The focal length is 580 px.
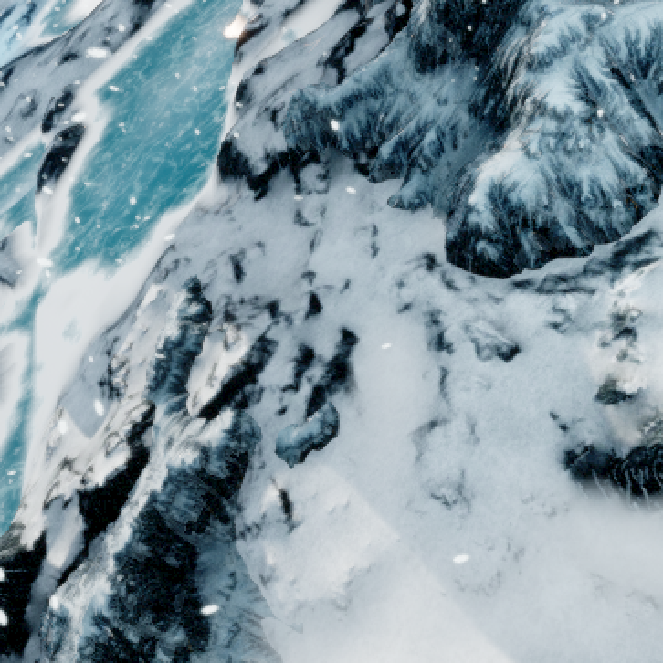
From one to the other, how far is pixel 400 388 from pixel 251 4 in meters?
7.06

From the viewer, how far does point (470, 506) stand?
336 centimetres

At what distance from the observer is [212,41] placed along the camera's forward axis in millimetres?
9453

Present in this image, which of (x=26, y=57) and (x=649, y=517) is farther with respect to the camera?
(x=26, y=57)

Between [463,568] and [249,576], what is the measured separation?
57.5 inches

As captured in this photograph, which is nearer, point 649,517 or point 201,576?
point 649,517

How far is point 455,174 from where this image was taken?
4477 millimetres

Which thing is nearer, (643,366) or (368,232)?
(643,366)

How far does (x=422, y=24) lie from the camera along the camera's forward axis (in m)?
4.59

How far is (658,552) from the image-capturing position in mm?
2907

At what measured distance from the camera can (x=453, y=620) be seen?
125 inches

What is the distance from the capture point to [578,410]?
3229 mm

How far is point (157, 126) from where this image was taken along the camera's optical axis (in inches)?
352

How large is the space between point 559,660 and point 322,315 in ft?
8.82

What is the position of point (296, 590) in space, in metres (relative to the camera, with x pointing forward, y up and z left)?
(3.69, -1.63, 0.23)

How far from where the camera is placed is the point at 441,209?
4.55 meters

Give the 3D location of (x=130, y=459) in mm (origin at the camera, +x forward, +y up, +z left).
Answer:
(4605, -1016, 1611)

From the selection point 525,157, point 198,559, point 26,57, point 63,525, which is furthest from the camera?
point 26,57

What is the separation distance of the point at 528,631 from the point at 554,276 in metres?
2.01

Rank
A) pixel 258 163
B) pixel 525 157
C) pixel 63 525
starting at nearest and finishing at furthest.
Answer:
pixel 525 157 < pixel 63 525 < pixel 258 163

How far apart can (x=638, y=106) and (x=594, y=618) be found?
288 centimetres

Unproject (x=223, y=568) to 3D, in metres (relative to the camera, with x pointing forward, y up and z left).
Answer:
(3.96, -1.61, 0.74)

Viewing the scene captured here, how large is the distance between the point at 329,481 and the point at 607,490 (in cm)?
168
